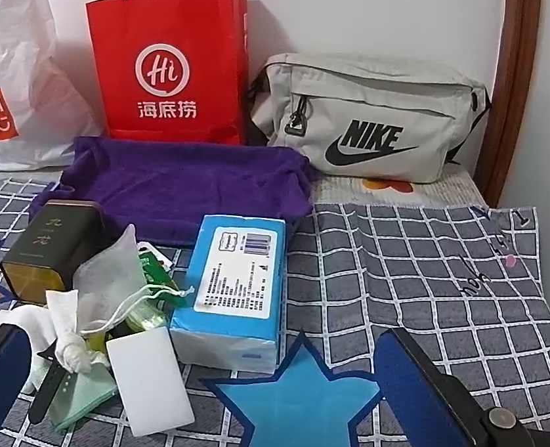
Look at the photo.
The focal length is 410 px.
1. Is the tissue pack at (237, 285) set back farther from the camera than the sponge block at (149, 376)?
Yes.
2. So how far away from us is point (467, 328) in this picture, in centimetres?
39.2 cm.
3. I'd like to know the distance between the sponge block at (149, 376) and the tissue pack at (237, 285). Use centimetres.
11.5 cm.
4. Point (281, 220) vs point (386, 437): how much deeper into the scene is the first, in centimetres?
14.7 cm.
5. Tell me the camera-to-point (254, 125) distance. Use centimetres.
66.7 cm.
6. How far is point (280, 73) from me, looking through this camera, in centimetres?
58.2 cm.
